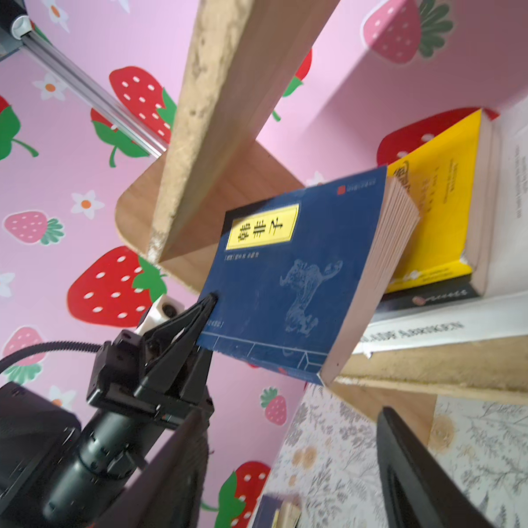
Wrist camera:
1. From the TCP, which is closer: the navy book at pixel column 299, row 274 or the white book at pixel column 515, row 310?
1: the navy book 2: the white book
1
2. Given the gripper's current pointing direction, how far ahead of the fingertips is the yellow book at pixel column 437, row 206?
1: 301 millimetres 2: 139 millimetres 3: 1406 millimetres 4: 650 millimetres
2
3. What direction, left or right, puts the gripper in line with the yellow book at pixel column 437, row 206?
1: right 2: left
1
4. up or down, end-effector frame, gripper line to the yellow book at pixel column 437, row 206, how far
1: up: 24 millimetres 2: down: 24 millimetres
1
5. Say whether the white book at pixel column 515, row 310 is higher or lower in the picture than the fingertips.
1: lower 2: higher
2
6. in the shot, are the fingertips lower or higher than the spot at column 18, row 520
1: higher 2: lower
1
